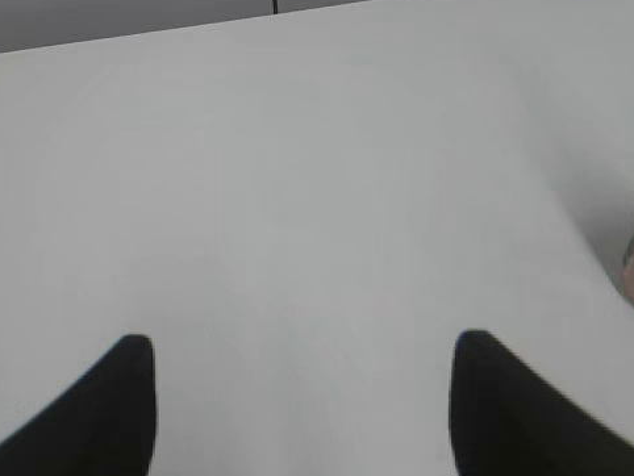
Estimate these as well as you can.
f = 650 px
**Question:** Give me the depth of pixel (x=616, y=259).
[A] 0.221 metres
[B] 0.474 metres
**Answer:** B

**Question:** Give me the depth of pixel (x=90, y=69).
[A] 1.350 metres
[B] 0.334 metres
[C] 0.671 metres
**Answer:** C

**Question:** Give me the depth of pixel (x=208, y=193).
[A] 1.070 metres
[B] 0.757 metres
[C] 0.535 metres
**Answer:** C

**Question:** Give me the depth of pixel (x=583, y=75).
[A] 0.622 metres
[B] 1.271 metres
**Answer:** A

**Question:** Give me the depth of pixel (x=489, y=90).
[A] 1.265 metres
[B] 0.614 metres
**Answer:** B

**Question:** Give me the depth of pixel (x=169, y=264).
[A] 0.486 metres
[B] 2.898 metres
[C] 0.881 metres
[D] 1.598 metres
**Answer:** A

